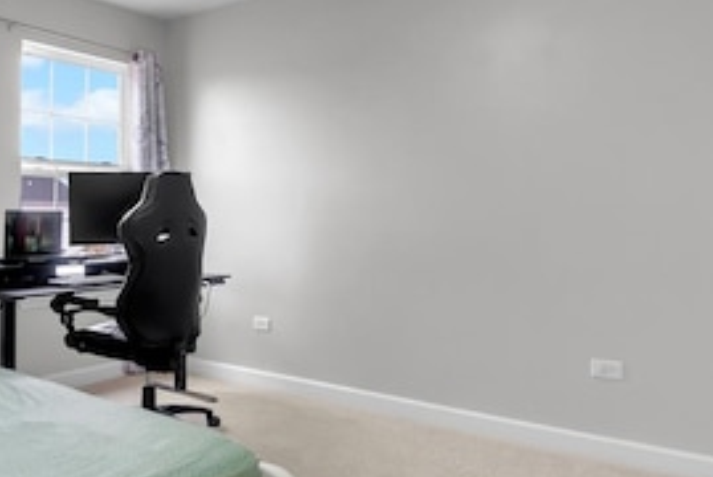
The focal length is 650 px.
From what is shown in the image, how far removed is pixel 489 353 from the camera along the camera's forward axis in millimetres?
3705

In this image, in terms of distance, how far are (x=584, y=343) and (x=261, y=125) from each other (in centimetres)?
227

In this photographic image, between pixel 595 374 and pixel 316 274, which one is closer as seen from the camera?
pixel 595 374

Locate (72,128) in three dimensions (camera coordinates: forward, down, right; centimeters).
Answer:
(409, -75, -194)

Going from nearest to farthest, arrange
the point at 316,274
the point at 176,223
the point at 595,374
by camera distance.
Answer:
1. the point at 176,223
2. the point at 595,374
3. the point at 316,274

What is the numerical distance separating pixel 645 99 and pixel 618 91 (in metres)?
0.11

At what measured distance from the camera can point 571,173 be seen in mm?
3503

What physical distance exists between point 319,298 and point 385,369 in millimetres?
585

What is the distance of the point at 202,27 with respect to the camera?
4541 mm

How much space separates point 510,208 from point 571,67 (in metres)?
0.73

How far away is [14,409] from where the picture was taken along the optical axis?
2.07m

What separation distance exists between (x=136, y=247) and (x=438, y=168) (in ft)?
5.87

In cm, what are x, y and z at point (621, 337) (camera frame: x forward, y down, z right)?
(343, 45, 115)

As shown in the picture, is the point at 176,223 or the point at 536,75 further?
the point at 536,75

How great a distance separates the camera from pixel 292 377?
4.26 m

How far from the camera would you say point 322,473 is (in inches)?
116

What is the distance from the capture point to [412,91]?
3.87 meters

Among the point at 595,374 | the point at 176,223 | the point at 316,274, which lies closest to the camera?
the point at 176,223

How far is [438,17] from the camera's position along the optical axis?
12.4 ft

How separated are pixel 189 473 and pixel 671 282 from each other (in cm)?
246

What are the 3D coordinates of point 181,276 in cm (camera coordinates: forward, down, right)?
(294, 18, -84)

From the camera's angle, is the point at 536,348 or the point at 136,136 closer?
the point at 536,348

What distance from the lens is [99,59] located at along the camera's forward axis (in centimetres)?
420
